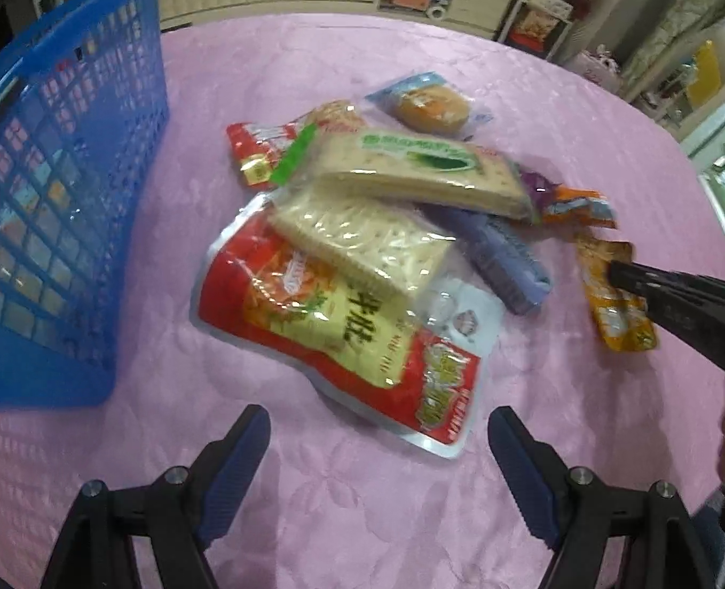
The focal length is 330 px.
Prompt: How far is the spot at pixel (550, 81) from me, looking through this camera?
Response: 29 centimeters

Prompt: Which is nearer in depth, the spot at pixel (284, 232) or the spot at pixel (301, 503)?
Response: The spot at pixel (301, 503)

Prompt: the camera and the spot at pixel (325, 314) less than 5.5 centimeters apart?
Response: No

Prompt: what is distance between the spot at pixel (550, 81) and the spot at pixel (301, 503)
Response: 47 centimeters

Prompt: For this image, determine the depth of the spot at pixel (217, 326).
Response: 14 centimeters

